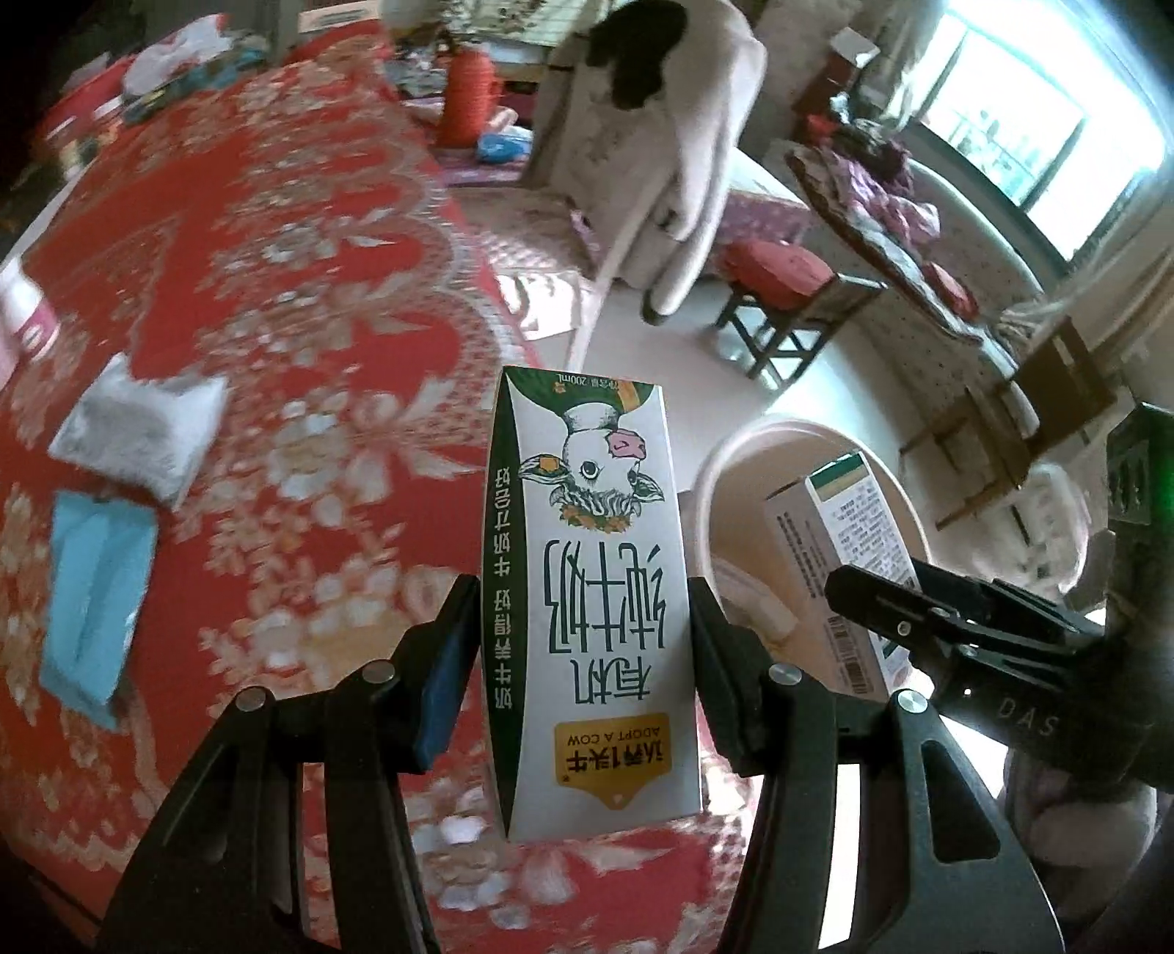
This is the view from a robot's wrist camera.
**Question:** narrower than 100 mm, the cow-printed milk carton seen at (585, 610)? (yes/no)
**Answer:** yes

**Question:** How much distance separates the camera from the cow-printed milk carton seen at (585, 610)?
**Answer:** 9.6 cm

